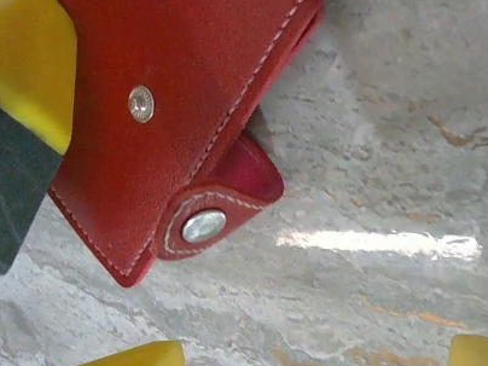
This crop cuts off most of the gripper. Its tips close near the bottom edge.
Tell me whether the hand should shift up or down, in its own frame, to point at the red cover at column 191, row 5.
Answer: up
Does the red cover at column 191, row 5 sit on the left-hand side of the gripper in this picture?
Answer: yes
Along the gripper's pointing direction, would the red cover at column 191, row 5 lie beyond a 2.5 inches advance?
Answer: no
